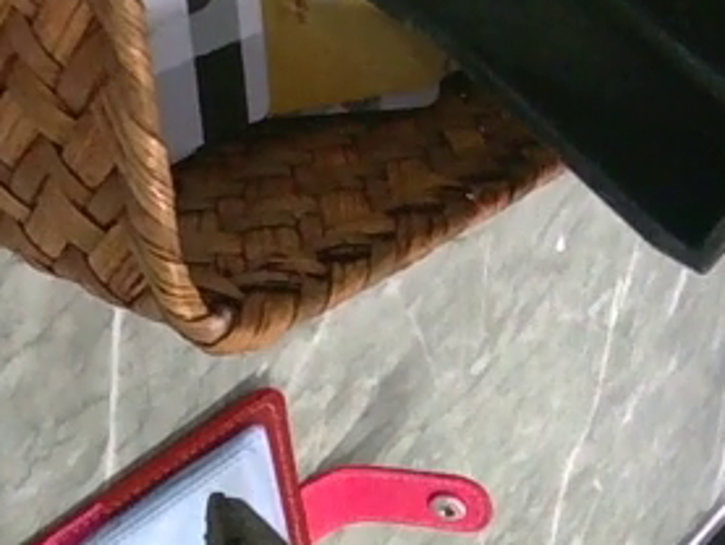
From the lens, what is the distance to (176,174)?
0.221 meters

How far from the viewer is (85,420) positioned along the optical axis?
249 mm

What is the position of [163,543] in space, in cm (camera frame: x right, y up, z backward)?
(-4.7, -6.5, -26.6)

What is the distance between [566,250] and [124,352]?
0.185 meters

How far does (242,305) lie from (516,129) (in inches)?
3.41

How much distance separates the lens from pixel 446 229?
0.199m

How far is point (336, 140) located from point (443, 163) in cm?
2.4

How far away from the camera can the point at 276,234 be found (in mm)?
193

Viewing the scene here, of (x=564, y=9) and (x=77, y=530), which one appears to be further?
(x=77, y=530)

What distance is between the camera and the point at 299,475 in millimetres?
316

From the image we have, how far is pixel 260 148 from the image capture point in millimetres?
231

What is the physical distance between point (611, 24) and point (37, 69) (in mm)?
85

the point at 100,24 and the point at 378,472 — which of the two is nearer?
the point at 100,24

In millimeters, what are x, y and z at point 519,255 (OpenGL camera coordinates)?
(46, 5, -372)

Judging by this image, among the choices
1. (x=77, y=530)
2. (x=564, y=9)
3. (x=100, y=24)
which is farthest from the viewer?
(x=77, y=530)

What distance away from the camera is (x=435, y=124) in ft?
0.786

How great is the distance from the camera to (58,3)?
0.138 m

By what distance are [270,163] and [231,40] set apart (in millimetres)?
27

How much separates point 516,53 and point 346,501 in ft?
0.559

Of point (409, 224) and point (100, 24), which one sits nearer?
point (100, 24)

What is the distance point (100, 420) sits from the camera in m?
0.253

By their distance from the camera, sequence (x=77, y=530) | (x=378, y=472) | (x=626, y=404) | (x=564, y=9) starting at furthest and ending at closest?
(x=626, y=404) → (x=378, y=472) → (x=77, y=530) → (x=564, y=9)

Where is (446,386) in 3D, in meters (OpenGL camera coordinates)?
(0.024, -0.036, -0.362)
